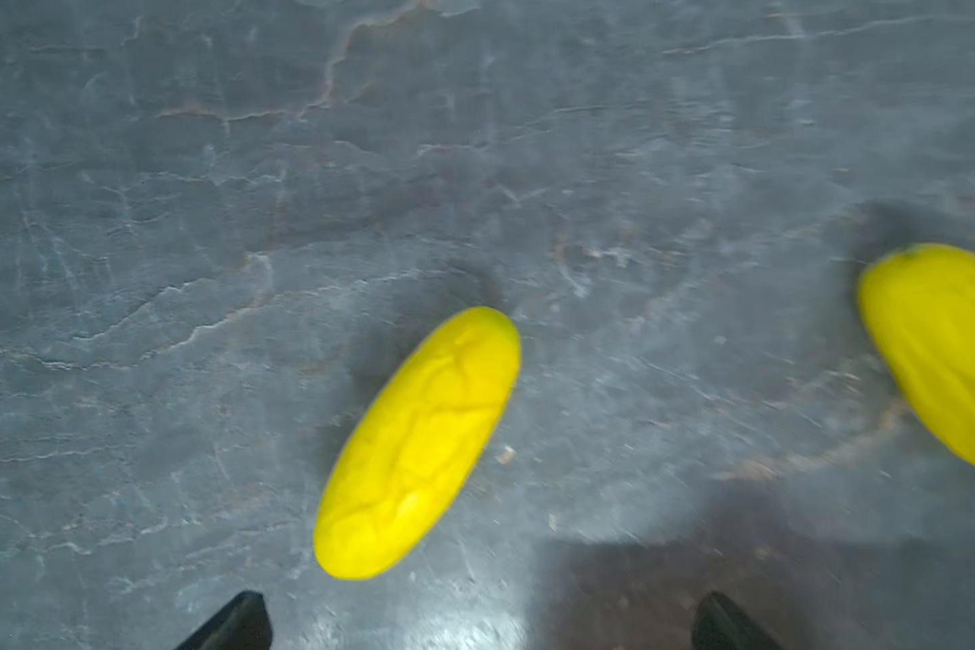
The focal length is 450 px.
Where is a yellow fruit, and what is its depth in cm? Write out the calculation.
Location: (414, 446)
Opposite edges: (335, 576), (498, 312)
Span in pixels = √((498 - 335)² + (576 - 312)²) = 310 px
Actual span ≈ 12.4 cm
Distance from the camera = focal length × actual span / span in pixels = 450 × 12.4 / 310 = 18.0 cm
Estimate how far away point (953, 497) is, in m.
0.241
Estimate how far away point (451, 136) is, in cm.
22.1
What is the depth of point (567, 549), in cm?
23.0
